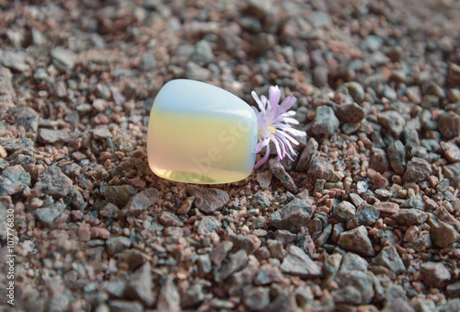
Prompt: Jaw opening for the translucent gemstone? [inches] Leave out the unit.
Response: 0.9

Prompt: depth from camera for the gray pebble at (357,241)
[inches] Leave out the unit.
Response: 5.6

